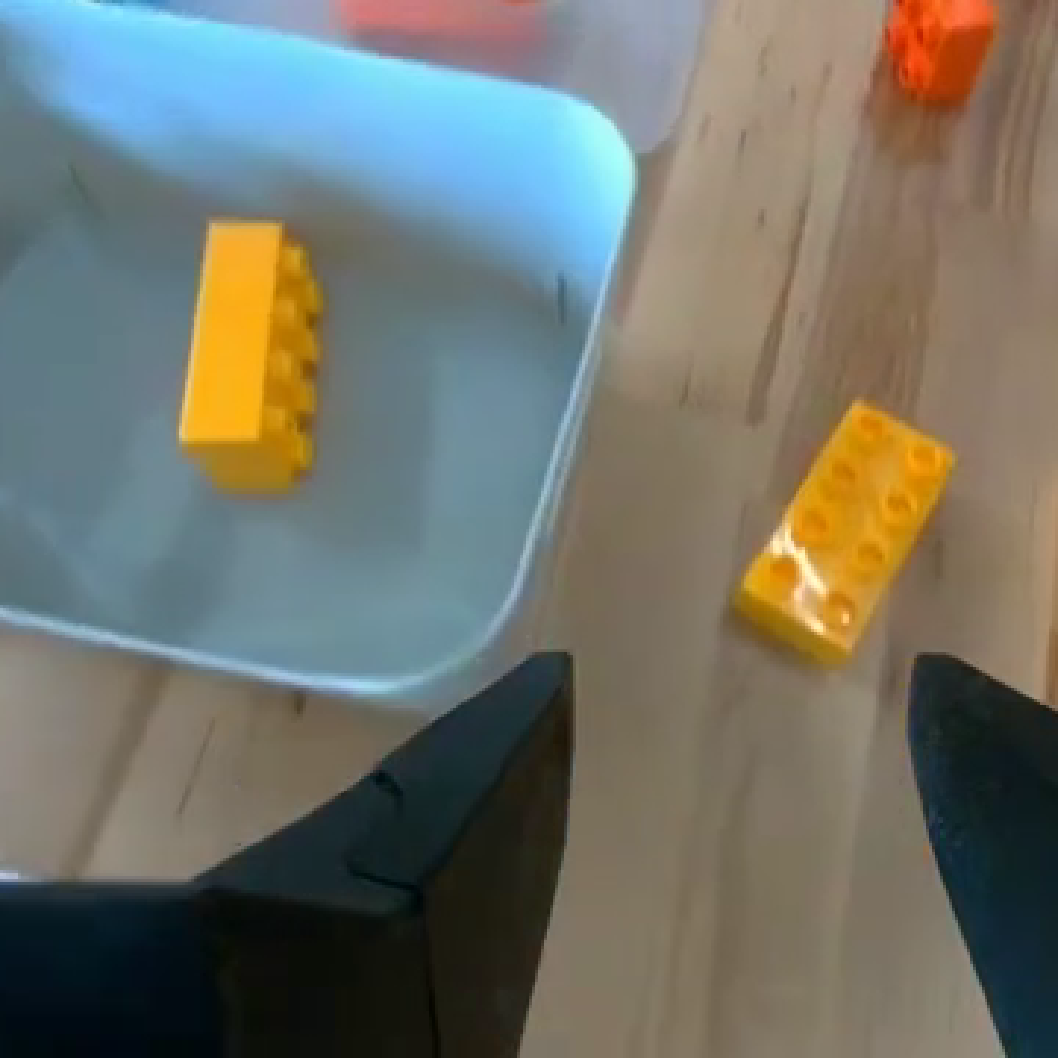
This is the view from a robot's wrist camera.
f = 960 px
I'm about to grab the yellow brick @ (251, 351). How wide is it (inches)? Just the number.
1.3
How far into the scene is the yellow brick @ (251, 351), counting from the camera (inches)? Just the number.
9.4
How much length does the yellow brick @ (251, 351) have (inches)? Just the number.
2.8
